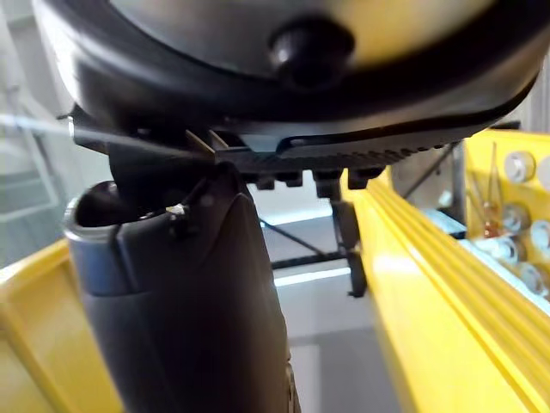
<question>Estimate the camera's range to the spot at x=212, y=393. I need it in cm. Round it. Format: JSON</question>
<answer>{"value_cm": 6}</answer>
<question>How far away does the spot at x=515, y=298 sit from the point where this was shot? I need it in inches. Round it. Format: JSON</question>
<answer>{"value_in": 6}</answer>
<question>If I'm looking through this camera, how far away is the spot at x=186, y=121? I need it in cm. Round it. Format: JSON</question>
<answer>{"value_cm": 6}</answer>
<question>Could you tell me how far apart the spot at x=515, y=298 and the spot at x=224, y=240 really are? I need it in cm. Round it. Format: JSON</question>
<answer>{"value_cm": 19}</answer>
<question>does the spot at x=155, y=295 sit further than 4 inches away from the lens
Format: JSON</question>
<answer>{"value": false}</answer>
